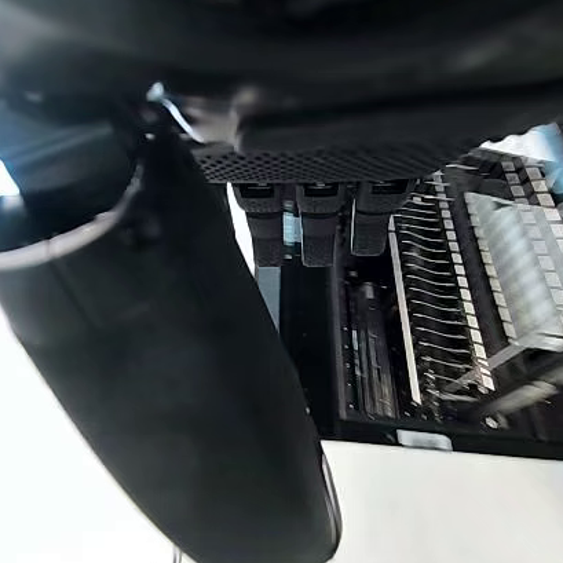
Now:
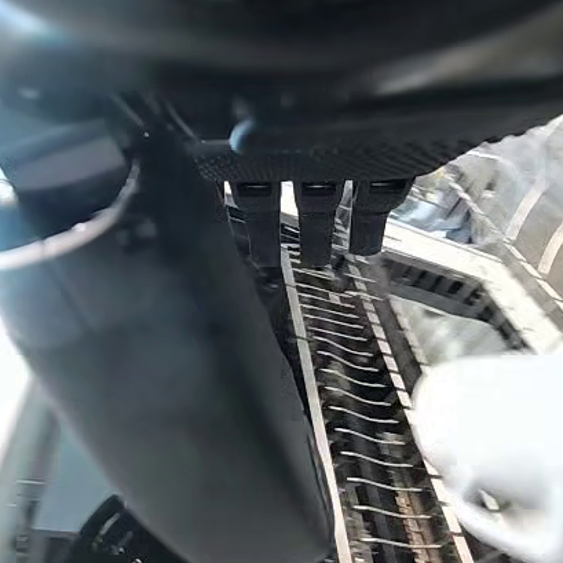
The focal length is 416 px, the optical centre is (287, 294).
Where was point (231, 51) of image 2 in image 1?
on the gripper
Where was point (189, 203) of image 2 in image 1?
on the gripper
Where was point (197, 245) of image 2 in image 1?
on the gripper
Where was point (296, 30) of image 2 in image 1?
on the gripper
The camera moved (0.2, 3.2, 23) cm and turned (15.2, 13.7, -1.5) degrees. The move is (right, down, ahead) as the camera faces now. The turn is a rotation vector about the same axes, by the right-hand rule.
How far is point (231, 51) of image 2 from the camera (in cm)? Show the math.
Same point in image 1: it moves with the camera, so can't triangulate
Depth ≈ 4.4 cm
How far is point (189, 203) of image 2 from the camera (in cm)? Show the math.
Same point in image 1: it moves with the camera, so can't triangulate
Depth ≈ 5.1 cm
